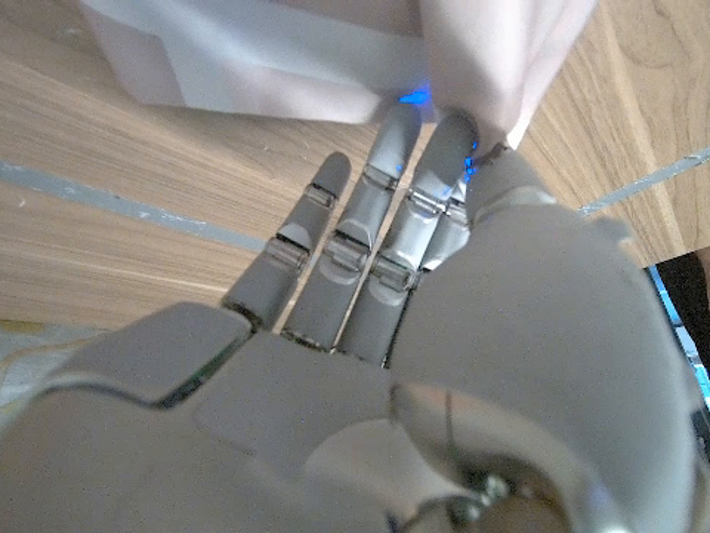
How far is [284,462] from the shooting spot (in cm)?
5.3

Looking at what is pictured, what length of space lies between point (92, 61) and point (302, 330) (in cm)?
14.0

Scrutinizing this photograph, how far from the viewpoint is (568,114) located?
180 mm

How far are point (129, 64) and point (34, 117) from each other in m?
0.063

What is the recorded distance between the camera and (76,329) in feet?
1.294

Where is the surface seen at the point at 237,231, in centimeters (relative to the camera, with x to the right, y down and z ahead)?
(-8.8, -2.4, 26.1)

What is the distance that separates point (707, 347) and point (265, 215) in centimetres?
162.8

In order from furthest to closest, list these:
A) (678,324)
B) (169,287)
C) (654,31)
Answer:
1. (678,324)
2. (169,287)
3. (654,31)

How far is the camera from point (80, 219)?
0.236 metres

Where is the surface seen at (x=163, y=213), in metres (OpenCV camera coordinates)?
(-0.128, -0.032, 0.236)

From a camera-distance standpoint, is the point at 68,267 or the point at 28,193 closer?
the point at 28,193

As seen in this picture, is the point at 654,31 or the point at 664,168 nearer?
the point at 654,31

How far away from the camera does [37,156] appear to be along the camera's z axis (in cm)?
18.8

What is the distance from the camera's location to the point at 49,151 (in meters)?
0.186

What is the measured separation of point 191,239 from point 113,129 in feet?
0.327

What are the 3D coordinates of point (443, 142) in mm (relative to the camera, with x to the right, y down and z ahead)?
(31, -39, 112)

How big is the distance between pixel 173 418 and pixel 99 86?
0.528ft

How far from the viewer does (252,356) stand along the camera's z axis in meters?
0.067

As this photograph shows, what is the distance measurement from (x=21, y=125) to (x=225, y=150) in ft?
0.288

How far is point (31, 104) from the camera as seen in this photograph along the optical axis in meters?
0.162

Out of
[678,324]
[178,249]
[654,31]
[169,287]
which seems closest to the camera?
[654,31]

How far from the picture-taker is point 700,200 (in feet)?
0.871

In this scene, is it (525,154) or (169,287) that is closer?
(525,154)
